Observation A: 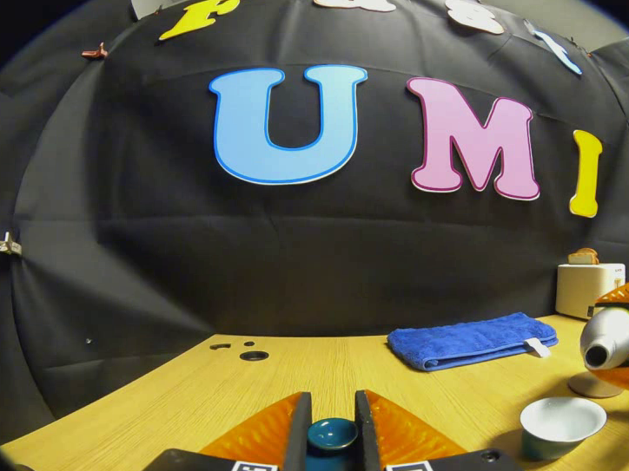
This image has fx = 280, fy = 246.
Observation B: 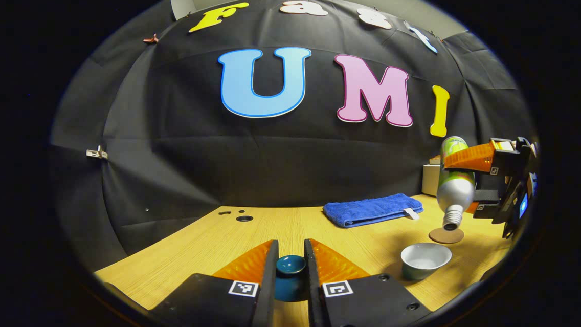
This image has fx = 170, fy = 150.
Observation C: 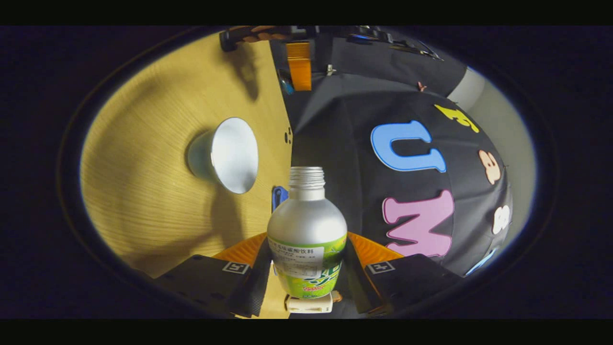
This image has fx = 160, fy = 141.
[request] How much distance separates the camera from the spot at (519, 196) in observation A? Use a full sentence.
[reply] Measured from the camera, the spot at (519, 196) in observation A is 0.542 meters away.
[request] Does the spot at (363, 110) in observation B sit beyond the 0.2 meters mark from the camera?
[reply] yes
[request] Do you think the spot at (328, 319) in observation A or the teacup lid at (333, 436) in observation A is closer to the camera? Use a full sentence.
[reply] The spot at (328, 319) in observation A and the teacup lid at (333, 436) in observation A differ in depth, and the closer of them is the teacup lid at (333, 436) in observation A.
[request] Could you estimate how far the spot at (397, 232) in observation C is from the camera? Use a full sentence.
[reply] The distance from the camera to the spot at (397, 232) in observation C is 0.431 meters.
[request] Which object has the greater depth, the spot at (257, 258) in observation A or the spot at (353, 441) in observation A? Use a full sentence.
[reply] In terms of distance to the camera, between the spot at (257, 258) in observation A and the spot at (353, 441) in observation A the larger belongs to the spot at (257, 258) in observation A.
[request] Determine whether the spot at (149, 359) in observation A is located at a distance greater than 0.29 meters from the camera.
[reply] yes
